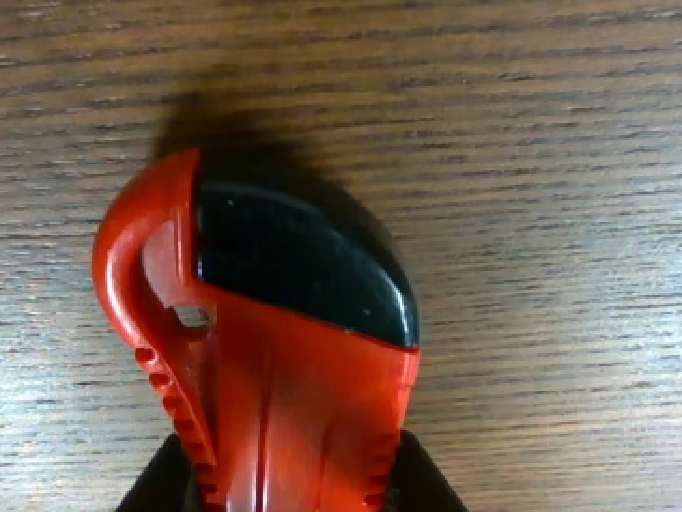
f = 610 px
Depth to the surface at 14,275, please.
7.8 cm
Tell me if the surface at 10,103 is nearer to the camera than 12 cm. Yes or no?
Yes
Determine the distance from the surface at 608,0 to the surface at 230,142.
4.5 cm
